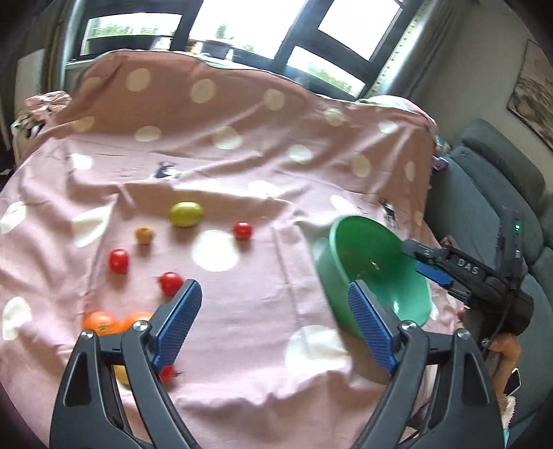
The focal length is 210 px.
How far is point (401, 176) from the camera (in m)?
0.588
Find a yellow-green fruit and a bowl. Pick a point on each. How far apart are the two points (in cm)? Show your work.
Yellow-green fruit: pixel (187, 214), depth ≈ 27.1 cm
Bowl: pixel (366, 249), depth ≈ 36.4 cm
Offset in the image plane ≈ 29.3 cm
Depth offset = 36.4 − 27.1 = 9.3 cm
Total distance = √(offset in the image plane² + depth offset²) = √(29.3² + 9.3²) = 30.7 cm
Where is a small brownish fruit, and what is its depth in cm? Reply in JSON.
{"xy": [144, 235], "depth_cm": 22.7}
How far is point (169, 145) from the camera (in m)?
0.394
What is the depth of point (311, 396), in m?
0.155
